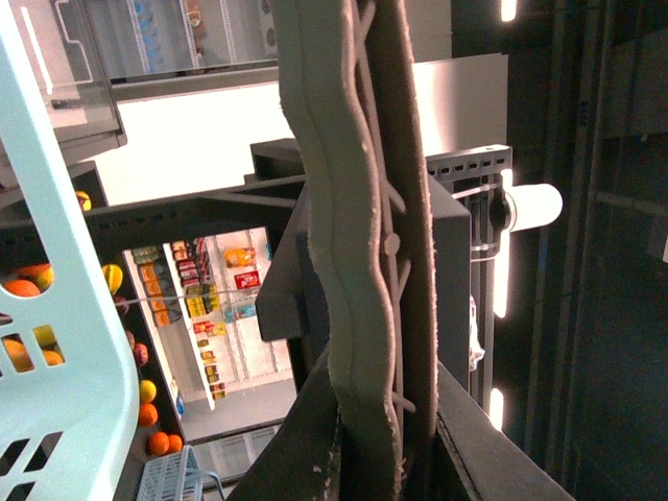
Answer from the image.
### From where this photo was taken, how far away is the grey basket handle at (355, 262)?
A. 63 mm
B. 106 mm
A

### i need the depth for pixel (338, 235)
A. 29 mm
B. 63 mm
B

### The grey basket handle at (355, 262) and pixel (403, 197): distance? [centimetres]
1.4 cm

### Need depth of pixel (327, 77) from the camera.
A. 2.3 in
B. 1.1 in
A

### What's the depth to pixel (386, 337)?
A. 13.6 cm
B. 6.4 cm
B

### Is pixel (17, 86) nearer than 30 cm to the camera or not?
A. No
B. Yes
B

